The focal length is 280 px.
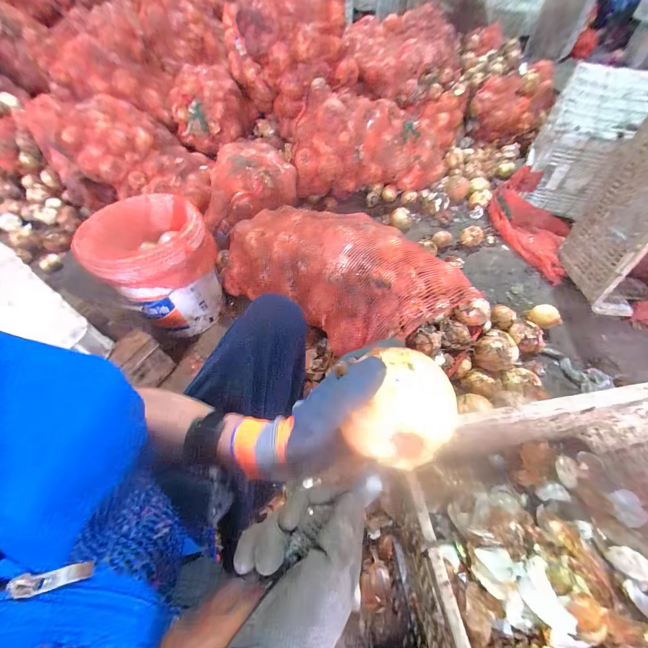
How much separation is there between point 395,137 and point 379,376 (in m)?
1.239

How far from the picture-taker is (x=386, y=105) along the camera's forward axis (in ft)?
3.699

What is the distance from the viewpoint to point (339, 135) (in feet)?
3.438

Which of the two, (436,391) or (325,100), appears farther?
(325,100)

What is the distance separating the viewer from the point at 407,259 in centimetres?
69.7

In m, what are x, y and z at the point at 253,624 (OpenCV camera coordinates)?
(-0.041, 0.173, 0.163)

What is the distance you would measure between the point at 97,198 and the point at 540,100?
2199mm

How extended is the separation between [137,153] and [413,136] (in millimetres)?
1112

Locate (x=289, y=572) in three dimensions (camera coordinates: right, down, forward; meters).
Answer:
(-0.021, 0.154, 0.176)

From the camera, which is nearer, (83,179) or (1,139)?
(83,179)

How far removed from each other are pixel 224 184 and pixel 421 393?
1.090 meters

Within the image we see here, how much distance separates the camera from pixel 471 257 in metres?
1.082

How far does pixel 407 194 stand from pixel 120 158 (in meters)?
1.124

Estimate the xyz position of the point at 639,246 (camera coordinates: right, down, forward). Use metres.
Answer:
(0.809, -0.198, 0.726)

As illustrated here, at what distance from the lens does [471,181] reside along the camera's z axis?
1280 mm

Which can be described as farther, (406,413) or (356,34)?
(356,34)

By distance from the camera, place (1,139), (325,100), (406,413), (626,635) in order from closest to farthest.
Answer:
(406,413) < (626,635) < (325,100) < (1,139)

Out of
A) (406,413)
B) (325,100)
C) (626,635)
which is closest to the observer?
(406,413)

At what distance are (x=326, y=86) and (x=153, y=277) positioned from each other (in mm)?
973

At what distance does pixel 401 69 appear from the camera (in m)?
1.247

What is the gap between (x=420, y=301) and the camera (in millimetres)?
700

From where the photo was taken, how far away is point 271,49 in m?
1.026

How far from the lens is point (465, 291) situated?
0.750 m
